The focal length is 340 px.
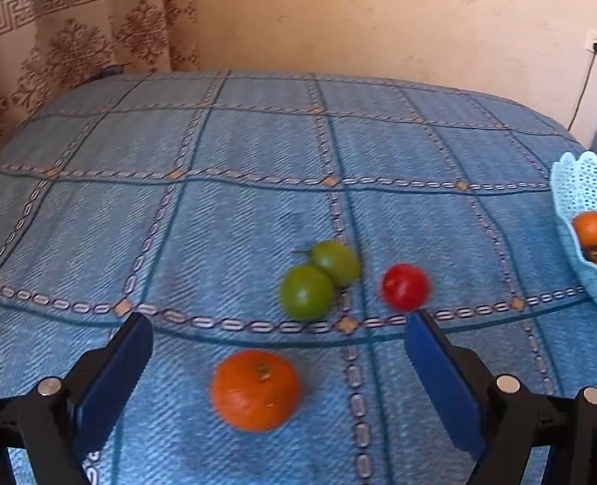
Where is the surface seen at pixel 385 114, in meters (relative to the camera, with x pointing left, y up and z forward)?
(-0.106, 0.151, 0.379)

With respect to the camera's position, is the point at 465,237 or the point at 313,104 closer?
the point at 465,237

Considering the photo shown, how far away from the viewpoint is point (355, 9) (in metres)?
0.86

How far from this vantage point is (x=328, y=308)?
7.05 inches

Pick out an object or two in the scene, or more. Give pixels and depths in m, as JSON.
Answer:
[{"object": "orange tangerine", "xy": [255, 388], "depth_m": 0.130}, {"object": "table", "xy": [60, 213], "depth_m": 0.220}, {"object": "red tomato", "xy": [404, 285], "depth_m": 0.185}]

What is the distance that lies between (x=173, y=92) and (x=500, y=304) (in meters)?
0.42

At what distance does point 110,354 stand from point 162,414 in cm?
7.8

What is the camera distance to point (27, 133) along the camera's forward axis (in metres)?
0.29

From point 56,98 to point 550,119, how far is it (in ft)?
2.62

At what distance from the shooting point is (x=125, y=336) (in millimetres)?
91

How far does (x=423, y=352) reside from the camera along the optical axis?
0.322 feet

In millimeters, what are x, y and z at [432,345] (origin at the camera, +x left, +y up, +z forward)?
(-40, -31, 93)

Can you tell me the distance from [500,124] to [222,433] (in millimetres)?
476

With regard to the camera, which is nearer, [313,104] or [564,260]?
[564,260]

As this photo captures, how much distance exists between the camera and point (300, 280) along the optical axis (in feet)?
0.58

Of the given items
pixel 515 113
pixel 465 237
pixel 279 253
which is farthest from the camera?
pixel 515 113

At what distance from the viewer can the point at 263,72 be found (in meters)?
0.47

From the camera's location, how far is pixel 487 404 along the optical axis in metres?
0.07
